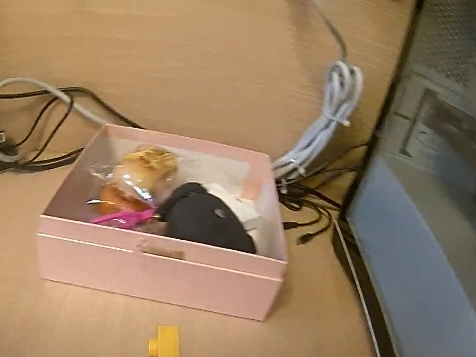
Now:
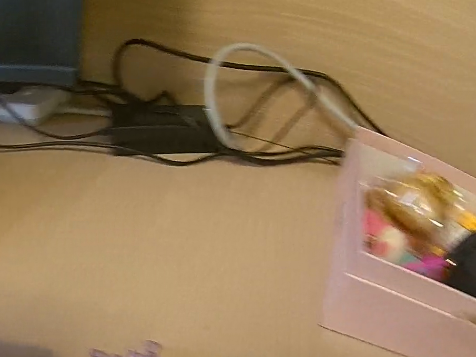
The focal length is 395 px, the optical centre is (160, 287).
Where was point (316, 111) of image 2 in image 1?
[77, 119]
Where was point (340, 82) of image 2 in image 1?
[92, 91]
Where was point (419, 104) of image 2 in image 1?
[163, 94]
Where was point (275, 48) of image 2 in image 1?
[38, 76]
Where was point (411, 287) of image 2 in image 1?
[83, 234]
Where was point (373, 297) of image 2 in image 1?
[61, 247]
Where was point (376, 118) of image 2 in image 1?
[126, 114]
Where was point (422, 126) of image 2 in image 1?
[170, 111]
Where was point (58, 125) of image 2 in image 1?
out of view
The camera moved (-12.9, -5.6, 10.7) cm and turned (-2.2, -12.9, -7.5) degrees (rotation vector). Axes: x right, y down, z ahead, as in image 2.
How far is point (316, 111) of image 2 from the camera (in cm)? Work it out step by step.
Same point in image 1: (77, 119)
Lens distortion: too large to triangulate
Estimated depth ≈ 35.2 cm
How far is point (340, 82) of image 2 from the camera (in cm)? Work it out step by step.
Same point in image 1: (92, 91)
Lens distortion: too large to triangulate
Estimated depth ≈ 32.1 cm
